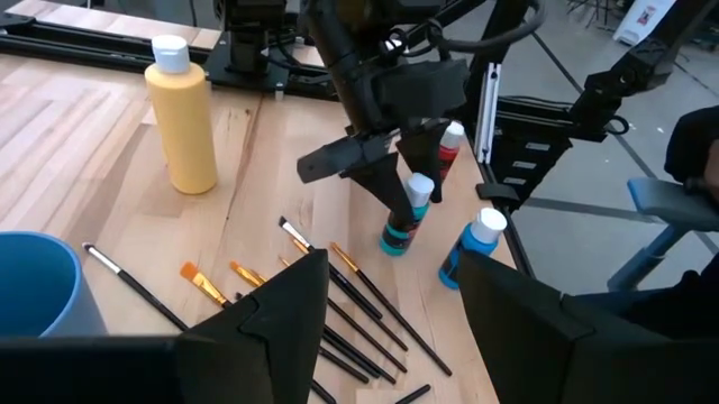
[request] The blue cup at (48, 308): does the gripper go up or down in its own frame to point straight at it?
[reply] down
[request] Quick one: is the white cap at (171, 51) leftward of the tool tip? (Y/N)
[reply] Y
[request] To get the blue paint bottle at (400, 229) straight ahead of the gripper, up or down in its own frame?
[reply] down
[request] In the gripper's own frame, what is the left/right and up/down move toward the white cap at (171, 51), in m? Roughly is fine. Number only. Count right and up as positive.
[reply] [-0.17, 0.07]
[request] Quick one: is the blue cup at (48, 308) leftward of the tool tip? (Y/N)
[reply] Y
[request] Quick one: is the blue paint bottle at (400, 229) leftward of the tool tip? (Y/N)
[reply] N
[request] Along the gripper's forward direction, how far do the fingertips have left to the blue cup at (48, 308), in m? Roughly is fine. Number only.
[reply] 0.11
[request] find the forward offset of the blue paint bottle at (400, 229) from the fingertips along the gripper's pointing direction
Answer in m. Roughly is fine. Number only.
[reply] 0.24
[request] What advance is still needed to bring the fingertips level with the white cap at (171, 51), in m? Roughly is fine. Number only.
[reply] 0.23
